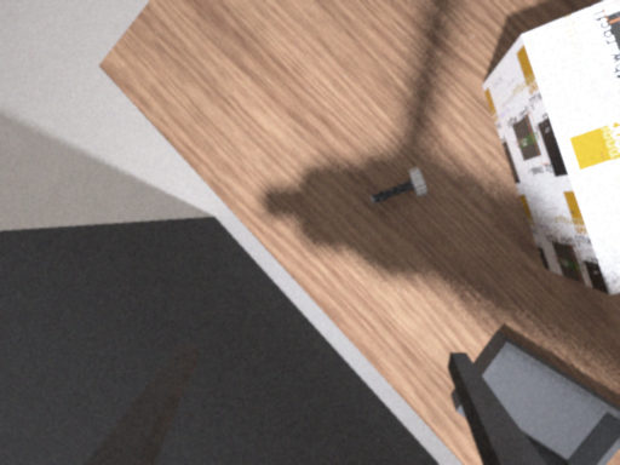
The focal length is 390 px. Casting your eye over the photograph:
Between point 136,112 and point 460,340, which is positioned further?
point 136,112

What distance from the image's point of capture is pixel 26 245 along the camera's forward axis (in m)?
0.49

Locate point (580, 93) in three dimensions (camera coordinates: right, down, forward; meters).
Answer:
(0.146, -0.075, 0.211)

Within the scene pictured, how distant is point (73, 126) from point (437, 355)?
119.8 centimetres

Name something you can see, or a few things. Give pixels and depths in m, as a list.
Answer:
- bolt [403, 188]: 0.312 m
- tray [549, 405]: 0.312 m

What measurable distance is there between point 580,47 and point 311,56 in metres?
0.20

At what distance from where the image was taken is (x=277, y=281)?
1036 mm

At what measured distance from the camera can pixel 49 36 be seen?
112.4 centimetres

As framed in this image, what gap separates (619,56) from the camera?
0.21m

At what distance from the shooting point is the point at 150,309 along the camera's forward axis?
58.0 cm

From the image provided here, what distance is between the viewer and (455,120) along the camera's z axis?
314 mm

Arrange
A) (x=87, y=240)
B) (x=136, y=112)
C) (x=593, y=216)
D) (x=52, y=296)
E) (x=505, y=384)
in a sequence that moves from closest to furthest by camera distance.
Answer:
(x=593, y=216) < (x=505, y=384) < (x=52, y=296) < (x=87, y=240) < (x=136, y=112)

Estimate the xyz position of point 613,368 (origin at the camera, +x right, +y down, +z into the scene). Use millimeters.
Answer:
(236, 106, 304)

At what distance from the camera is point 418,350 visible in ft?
1.09

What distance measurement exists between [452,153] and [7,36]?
1.41 m

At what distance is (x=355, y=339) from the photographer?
0.34m

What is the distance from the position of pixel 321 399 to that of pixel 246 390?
8.54 inches

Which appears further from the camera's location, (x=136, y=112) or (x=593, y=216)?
(x=136, y=112)
